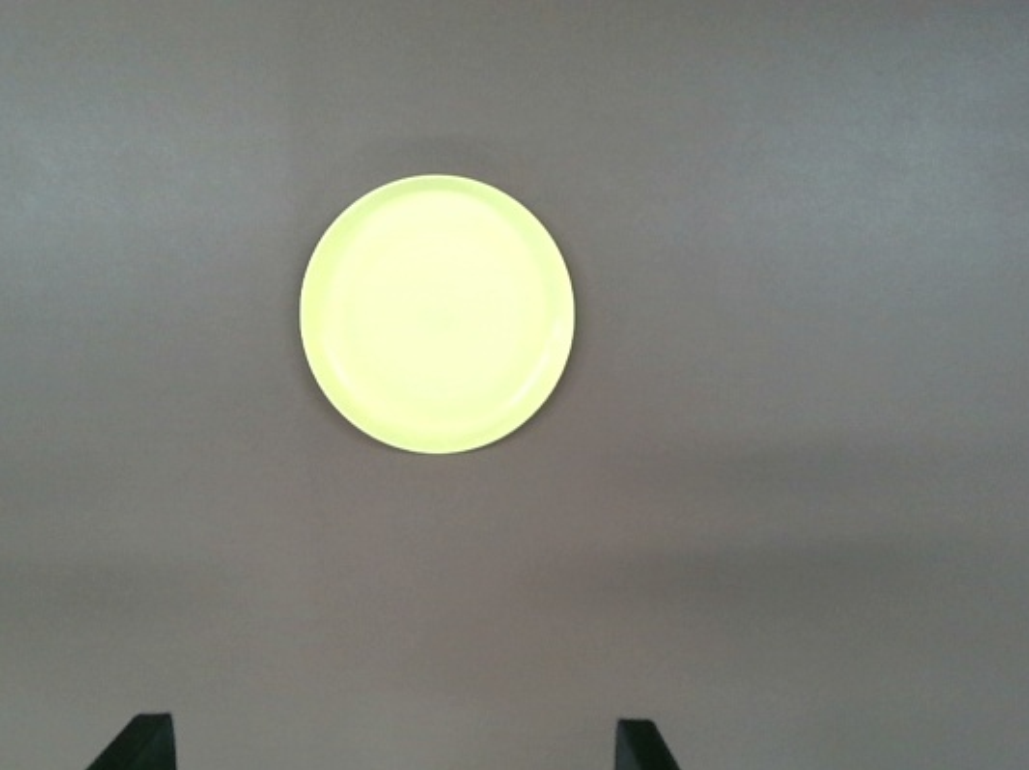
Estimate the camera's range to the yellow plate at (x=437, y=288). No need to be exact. 51 cm
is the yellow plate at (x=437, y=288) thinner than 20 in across Yep
